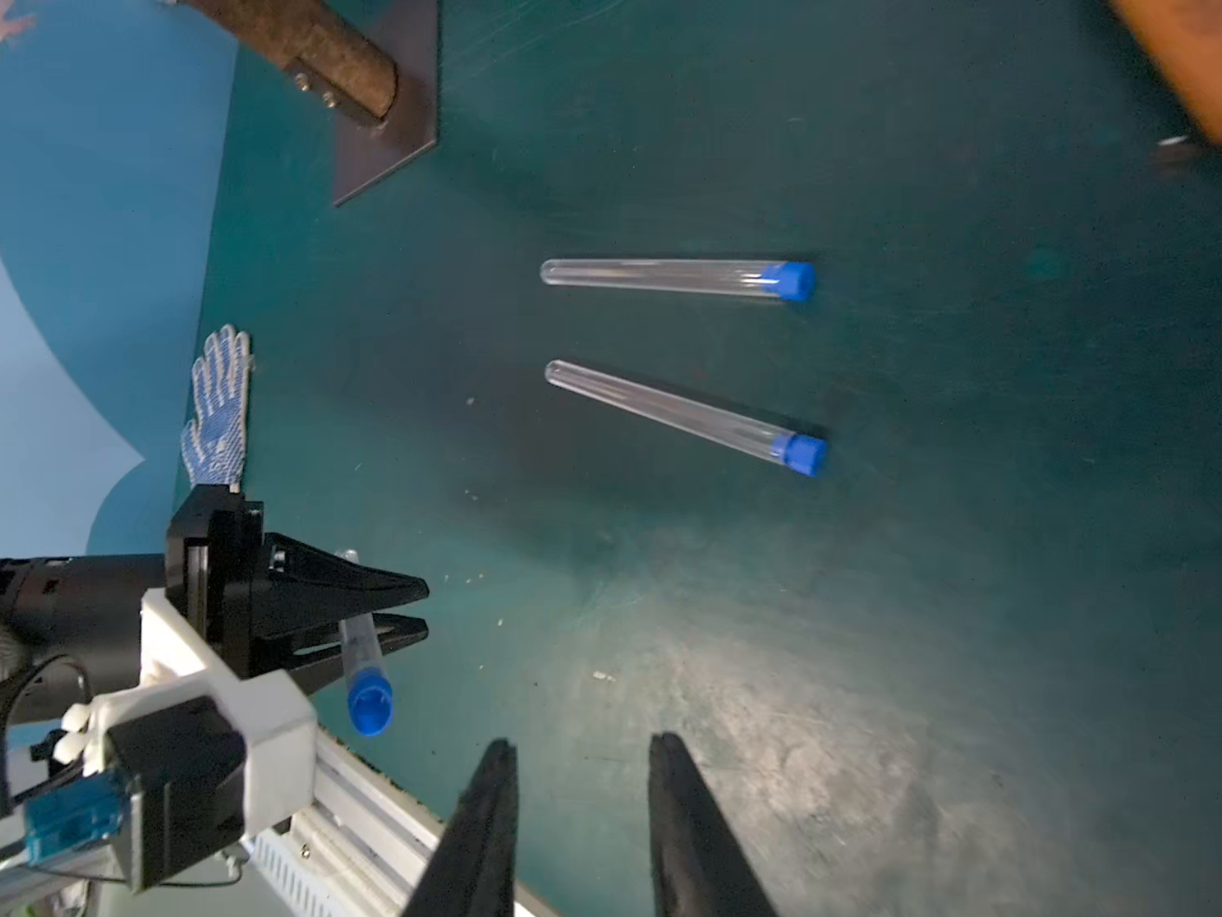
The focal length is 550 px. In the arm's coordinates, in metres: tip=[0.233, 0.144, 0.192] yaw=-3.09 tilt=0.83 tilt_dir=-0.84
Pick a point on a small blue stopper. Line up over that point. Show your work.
Small blue stopper: pixel (797, 449)
Spot straight below the gripper: (810, 641)
Gap right in the picture: about 0.000 m
Gap up in the picture: about 0.079 m
Picture right, in the arm's axes = (cos(yaw), sin(yaw)) = (cos(-3.09), sin(-3.09)) = (-0.999, -0.052)
Picture up, in the arm's axes = (-sin(yaw), cos(yaw)) = (0.052, -0.999)
Move = gap right * picture right + gap up * picture up = 0.000 * (-0.999, -0.052) + 0.079 * (0.052, -0.999) = (0.004, -0.079) m
Goal = tip + move = (0.233, 0.144) + (0.004, -0.079) = (0.237, 0.065) m
Distance to move = sqrt(0.004^2 + (-0.079)^2) = 0.079 m
Already lined up (within 0.02 m)? 0.079 >= 0.02, so no
